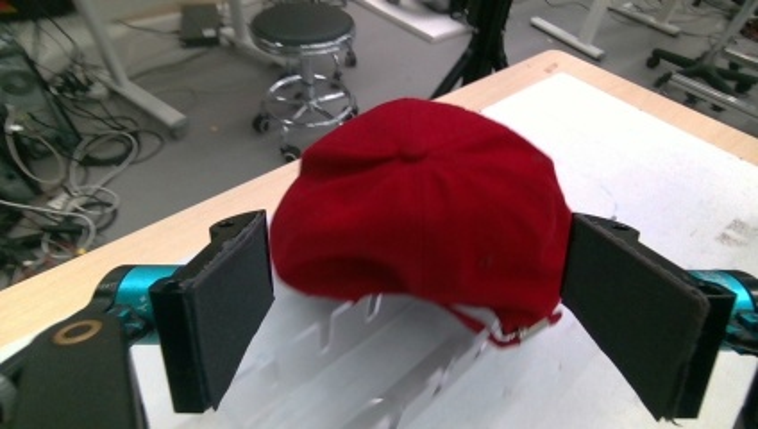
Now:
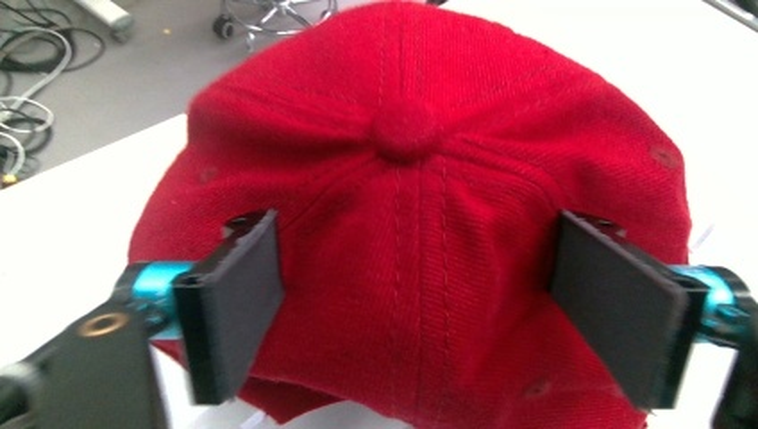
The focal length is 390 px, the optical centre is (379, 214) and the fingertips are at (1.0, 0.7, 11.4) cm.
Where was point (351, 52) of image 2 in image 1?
[386, 122]
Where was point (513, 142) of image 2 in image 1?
[463, 152]
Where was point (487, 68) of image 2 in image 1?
[449, 125]
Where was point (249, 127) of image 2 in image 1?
[339, 159]
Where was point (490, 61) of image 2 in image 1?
[451, 122]
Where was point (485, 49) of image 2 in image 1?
[448, 117]
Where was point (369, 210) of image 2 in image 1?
[397, 181]
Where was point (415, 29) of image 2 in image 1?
[417, 111]
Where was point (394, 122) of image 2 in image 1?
[408, 147]
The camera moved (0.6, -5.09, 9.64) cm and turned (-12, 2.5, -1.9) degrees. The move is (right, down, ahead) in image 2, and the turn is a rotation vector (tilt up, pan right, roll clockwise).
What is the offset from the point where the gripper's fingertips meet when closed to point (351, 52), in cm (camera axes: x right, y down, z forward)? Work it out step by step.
Same point in image 1: (386, 122)
Lens distortion: small
Corrected for the turn = (386, 122) rotated by (12, -2.5, 1.9) degrees = (374, 30)
Disparity in x = 374 − 351 = 23 px
Pixels from centre = 374 − 379 = -5 px
Depth = (focal length × move right − pixels from centre × move ahead) ÷ disparity = (390 × 0.6 − (-5) × 9.64) ÷ 23 = (234 − (-48.2)) ÷ 23 = 282.2 ÷ 23 = 12.3 cm
Right of the camera = (x − centre x) × depth ÷ focal length = (351 − 379) × 12.3 ÷ 390 = -0.9 cm
Down from the camera = (y − centre y) × depth ÷ focal length = (52 − 214) × 12.3 ÷ 390 = -5.1 cm
Offset = (right, down, depth) − fingertips = (-0.9, -5.1, 12.3) − (1.0, 0.7, 11.4) = (-1.9, -5.8, 0.9) cm
Is that point where the fingertips would close? no
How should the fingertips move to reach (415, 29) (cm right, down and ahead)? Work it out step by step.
Same point in image 1: (417, 111)
Lens distortion: small, but the point shifts too little to triangulate reliably
Estimated depth ≈ 13.0 cm
Right of the camera = (x − centre x) × depth ÷ focal length = (415 − 379) × 13.0 ÷ 390 = 1.2 cm
Down from the camera = (y − centre y) × depth ÷ focal length = (29 − 214) × 13.0 ÷ 390 = -6.2 cm
Offset = (right, down, depth) − fingertips = (1.2, -6.2, 13.0) − (1.0, 0.7, 11.4) = (0.2, -6.9, 1.6) cm
Is that point where the fingertips would close? no
